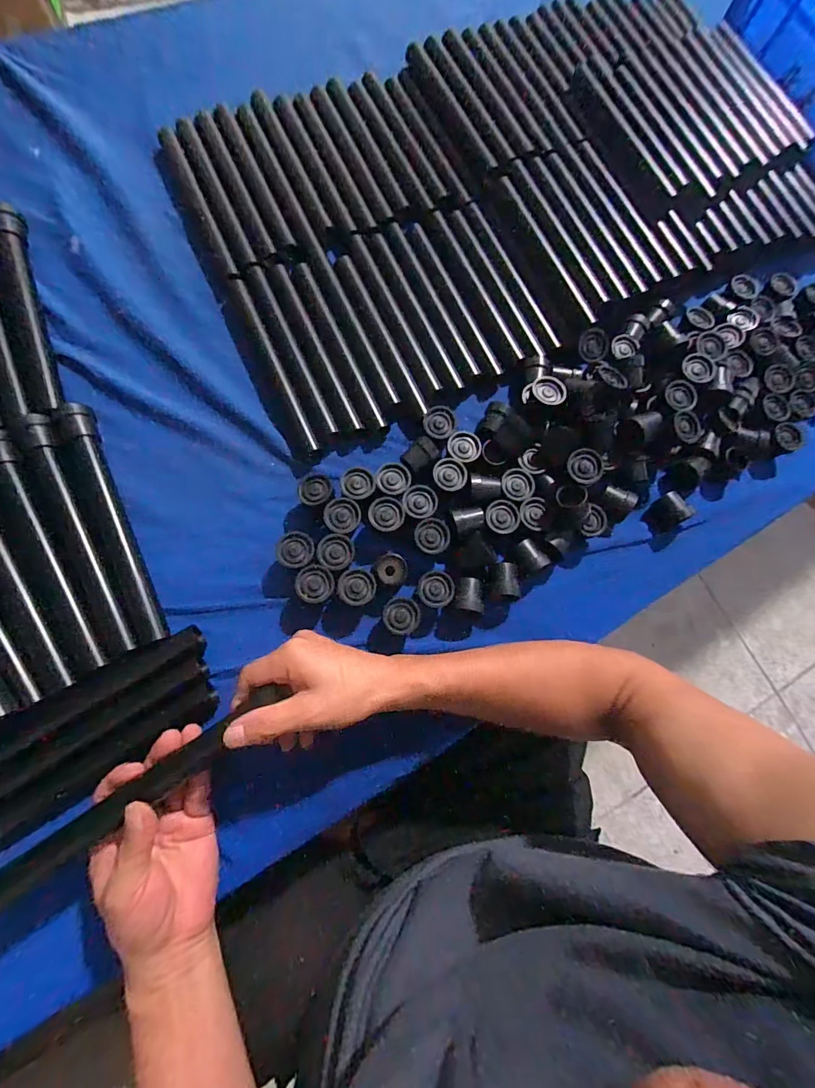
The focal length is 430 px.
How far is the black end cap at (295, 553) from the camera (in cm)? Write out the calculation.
Endpoints: (295, 531), (295, 570)
Physical span ≈ 3.8 cm
Span in the image = 570 - 531 = 39 px
Depth = focal length · physical span / span in the image = 430 · 3.8 / 39 = 41.9 cm
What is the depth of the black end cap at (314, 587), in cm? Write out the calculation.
Endpoints: (293, 584), (335, 584)
Physical span ≈ 4.0 cm
Span in the image = 335 - 293 = 42 px
Depth = focal length · physical span / span in the image = 430 · 4.0 / 42 = 41.0 cm
